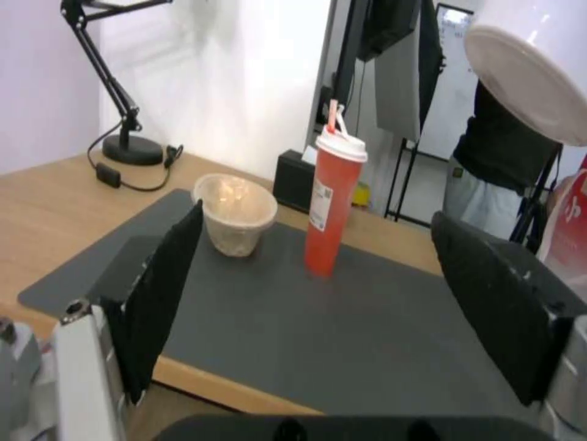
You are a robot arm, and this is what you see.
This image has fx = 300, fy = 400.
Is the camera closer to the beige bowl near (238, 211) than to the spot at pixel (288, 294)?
No.

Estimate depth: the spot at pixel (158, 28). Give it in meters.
Approximately 0.901 meters.

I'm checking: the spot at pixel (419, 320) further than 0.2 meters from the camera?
Yes.

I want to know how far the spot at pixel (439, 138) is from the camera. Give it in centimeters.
Roughly 277.6 centimeters.

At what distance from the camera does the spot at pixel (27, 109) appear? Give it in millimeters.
The spot at pixel (27, 109) sits about 877 millimeters away.

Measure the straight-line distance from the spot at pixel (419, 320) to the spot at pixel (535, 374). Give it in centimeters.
roughly 45.6 centimeters

